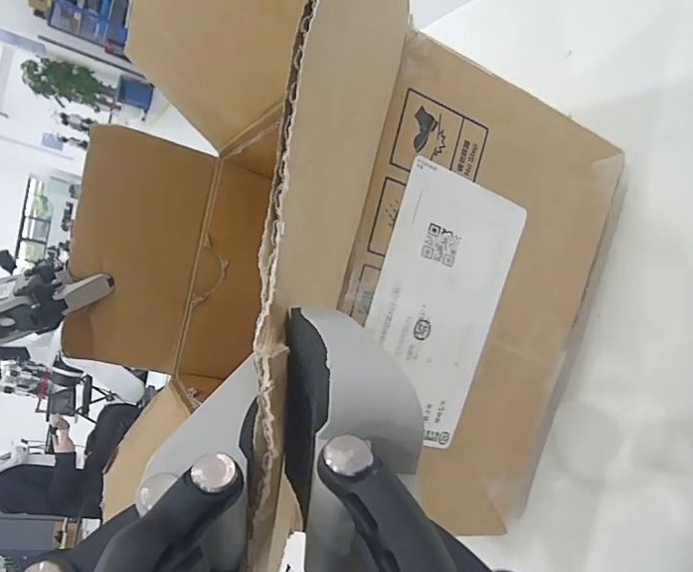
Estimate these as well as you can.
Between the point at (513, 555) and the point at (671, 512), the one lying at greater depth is the point at (513, 555).
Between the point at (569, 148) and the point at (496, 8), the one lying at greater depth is the point at (496, 8).
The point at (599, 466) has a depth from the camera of 0.27 m.
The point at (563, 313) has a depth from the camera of 0.28 m.
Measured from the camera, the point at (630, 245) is 0.29 m away.
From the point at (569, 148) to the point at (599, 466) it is 0.17 m.
